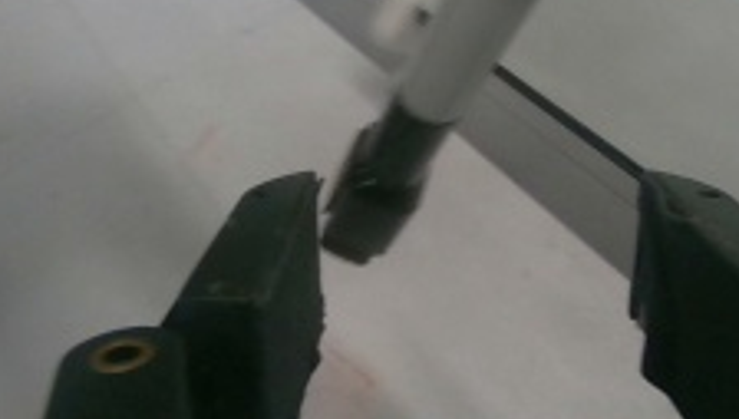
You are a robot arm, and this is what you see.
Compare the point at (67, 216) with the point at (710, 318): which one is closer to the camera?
The point at (710, 318).

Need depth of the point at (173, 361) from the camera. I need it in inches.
2.7 inches.

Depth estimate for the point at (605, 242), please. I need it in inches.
7.4 inches.

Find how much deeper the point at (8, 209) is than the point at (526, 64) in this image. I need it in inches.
2.5 inches.

